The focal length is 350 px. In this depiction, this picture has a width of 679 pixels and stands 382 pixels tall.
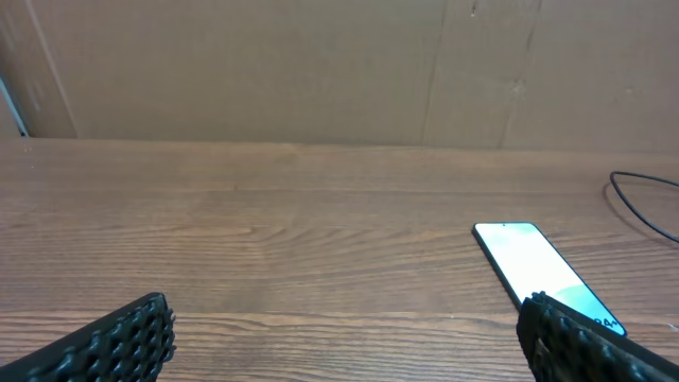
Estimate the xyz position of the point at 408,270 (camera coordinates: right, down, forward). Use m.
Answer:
(0.068, 0.079, 0.346)

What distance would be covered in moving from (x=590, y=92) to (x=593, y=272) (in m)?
0.382

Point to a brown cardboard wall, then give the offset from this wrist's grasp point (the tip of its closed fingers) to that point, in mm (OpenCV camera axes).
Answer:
(318, 64), offset (-34, -239, 459)

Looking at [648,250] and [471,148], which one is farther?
[471,148]

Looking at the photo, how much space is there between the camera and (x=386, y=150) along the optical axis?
59.8 centimetres

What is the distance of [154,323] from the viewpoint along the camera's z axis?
88 millimetres

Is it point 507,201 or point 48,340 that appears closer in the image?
point 48,340

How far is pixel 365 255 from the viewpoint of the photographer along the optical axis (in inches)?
14.28

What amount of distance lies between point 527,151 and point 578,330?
2.038 ft

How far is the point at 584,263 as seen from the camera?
14.19 inches

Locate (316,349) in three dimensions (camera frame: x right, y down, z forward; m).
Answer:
(-0.019, 0.123, 0.267)

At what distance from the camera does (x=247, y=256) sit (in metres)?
0.355

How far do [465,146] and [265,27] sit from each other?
15.49 inches

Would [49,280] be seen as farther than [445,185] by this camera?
No

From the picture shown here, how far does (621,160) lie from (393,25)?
0.460 metres

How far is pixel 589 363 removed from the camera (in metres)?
0.065

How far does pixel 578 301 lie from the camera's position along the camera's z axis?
0.305m

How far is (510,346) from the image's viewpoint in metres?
0.274
